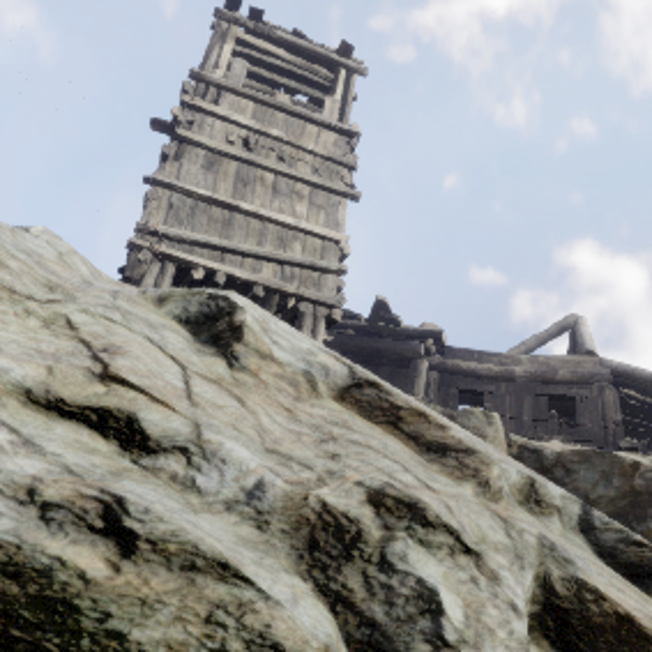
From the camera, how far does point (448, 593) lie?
10.9ft

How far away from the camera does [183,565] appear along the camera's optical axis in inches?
104

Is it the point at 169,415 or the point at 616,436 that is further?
the point at 616,436

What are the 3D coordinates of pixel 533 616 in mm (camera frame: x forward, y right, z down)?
(4067, 1149, 1622)

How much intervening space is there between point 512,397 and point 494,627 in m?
17.4

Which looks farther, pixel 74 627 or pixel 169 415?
pixel 169 415

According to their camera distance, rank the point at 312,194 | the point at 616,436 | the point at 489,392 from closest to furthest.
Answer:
the point at 312,194 → the point at 616,436 → the point at 489,392

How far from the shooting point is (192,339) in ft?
14.9

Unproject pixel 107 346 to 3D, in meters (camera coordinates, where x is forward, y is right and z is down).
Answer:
(3.67, -1.10, 0.11)

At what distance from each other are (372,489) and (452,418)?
12.7 feet

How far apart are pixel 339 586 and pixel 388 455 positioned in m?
0.91

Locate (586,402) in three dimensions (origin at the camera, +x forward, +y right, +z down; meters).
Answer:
(19.88, 6.94, 2.08)

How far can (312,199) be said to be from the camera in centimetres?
1394

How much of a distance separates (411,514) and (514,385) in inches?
697

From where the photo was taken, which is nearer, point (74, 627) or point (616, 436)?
point (74, 627)

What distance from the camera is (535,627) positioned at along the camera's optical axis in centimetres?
407

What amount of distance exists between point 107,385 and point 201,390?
0.55 metres

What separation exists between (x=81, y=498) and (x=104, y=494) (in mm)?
83

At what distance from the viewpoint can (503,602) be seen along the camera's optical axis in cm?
360

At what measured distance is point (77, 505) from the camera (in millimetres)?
2623

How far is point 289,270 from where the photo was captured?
13.2 meters

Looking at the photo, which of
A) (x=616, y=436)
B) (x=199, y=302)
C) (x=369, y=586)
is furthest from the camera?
(x=616, y=436)

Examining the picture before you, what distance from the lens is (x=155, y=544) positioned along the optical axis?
8.58 ft
